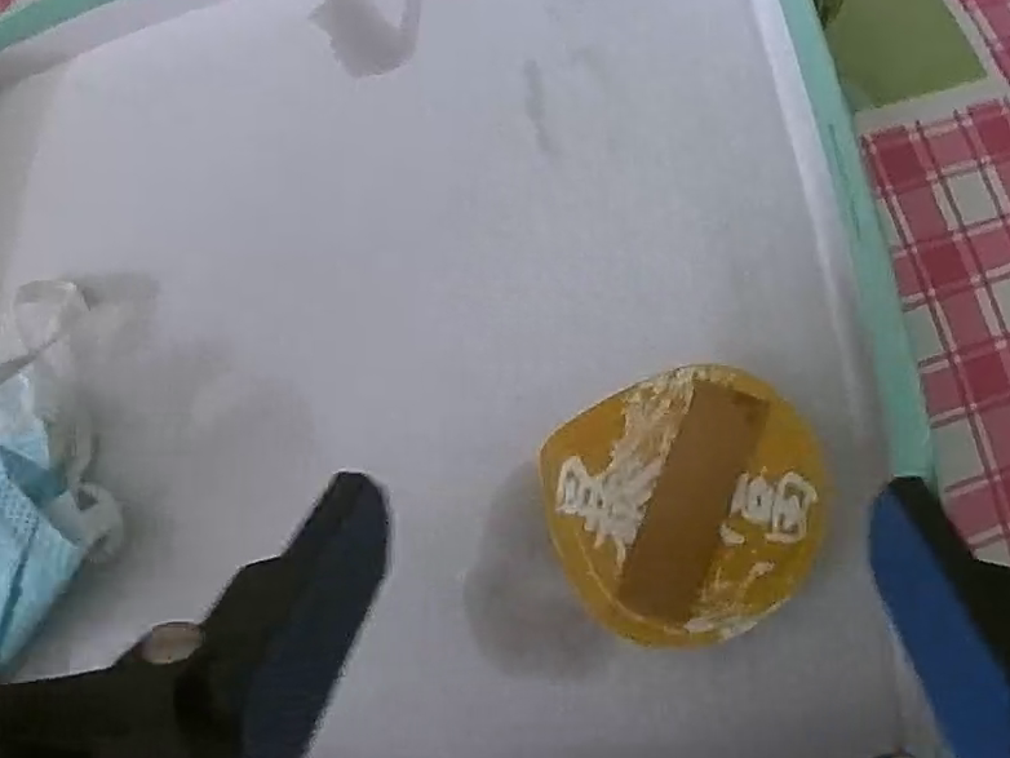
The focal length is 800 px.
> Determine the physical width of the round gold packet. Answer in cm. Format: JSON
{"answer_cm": 5.1}
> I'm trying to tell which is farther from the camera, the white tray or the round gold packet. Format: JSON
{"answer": "white tray"}
